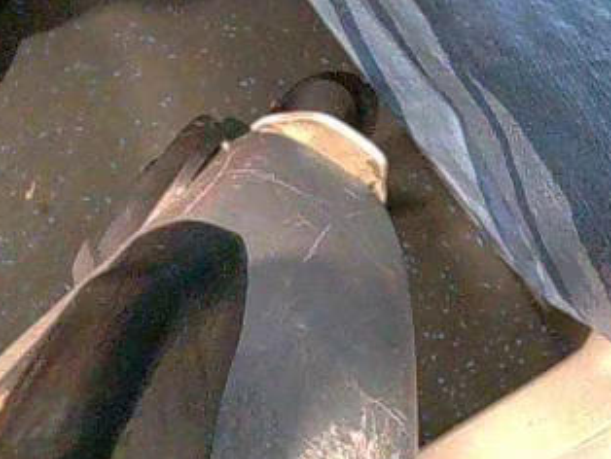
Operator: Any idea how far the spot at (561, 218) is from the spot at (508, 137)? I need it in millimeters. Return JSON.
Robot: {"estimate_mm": 31}
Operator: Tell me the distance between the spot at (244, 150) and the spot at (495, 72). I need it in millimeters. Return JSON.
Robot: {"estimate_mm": 71}
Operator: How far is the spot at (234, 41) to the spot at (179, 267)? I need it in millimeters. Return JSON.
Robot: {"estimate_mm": 535}
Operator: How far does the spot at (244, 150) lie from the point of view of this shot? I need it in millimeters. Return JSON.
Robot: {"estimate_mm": 216}
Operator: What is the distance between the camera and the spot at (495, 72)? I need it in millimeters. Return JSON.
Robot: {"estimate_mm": 204}
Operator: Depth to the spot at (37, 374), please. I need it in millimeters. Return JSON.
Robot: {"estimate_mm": 69}
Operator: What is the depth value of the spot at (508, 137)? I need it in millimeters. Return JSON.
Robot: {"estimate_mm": 238}
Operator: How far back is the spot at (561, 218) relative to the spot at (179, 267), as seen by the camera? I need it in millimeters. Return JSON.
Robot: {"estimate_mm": 157}
